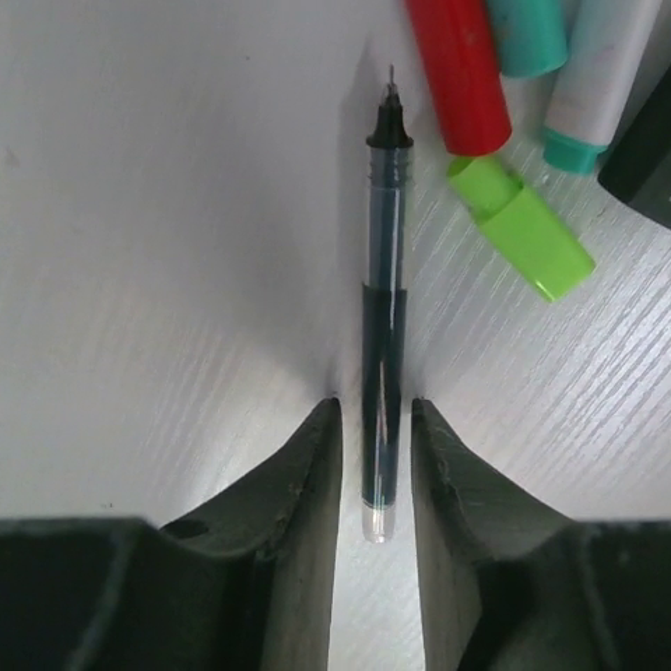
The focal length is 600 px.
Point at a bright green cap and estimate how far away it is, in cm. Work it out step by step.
Position in the image: (520, 224)
Opposite edges: (492, 244), (542, 199)
Size in pixels = √((542 − 492)² + (244 − 199)²) = 67 px
Physical size ≈ 1.3 cm
Distance = focal length × physical size / size in pixels = 600 × 1.3 / 67 = 11.6 cm
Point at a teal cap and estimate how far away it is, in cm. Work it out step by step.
Position in the image: (533, 59)
Opposite edges: (495, 41), (564, 29)
Size in pixels = √((564 − 495)² + (41 − 29)²) = 70 px
Physical size ≈ 1.2 cm
Distance = focal length × physical size / size in pixels = 600 × 1.2 / 70 = 10.3 cm
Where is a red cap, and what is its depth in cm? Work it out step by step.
Position in the image: (475, 122)
Opposite edges: (427, 82), (496, 63)
Size in pixels = √((496 − 427)² + (82 − 63)²) = 72 px
Physical size ≈ 1.2 cm
Distance = focal length × physical size / size in pixels = 600 × 1.2 / 72 = 10.0 cm
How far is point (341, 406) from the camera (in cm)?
15.1
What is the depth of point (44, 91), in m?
0.106
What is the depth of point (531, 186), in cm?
12.1
